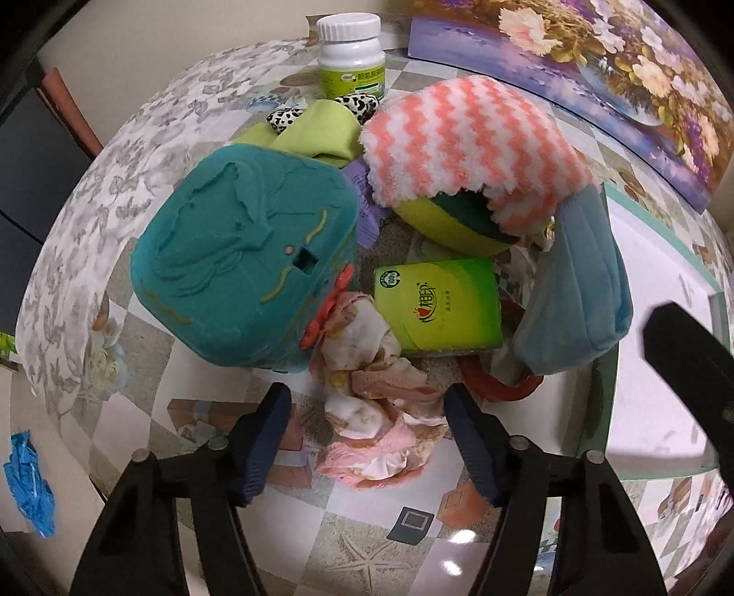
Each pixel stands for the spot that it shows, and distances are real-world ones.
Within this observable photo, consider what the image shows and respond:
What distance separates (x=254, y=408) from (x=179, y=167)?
9.81 inches

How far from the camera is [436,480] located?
13.3 cm

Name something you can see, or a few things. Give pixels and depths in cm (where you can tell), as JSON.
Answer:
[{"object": "folded blue cloth", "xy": [578, 294], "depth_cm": 8.6}, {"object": "pink-and-white zigzag towel", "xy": [473, 142], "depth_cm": 11.0}, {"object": "red ring", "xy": [496, 381]}, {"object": "white pill bottle", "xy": [351, 55]}, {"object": "green tissue pack", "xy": [438, 305], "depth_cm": 12.9}, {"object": "flower painting", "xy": [597, 69]}]

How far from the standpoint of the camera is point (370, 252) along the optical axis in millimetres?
173

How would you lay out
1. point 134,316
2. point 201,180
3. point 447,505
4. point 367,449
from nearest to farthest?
point 201,180 → point 367,449 → point 447,505 → point 134,316

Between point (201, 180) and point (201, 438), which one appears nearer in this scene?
point (201, 180)

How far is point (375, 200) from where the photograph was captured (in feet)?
0.465

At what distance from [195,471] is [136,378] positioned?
0.498 feet

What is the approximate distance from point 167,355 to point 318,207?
6.07 inches

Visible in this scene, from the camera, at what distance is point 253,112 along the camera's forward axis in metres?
0.230

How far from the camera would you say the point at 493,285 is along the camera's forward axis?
4.91 inches

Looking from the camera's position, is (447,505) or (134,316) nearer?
(447,505)

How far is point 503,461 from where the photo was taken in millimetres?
67

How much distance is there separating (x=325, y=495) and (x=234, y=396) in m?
0.078

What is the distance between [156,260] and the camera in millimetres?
79

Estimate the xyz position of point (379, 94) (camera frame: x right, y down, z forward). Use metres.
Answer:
(0.012, -0.199, 0.196)

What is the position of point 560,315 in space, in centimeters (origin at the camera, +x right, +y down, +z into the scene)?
(7.9, 0.0, 9.4)

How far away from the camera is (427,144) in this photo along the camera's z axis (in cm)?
11.9
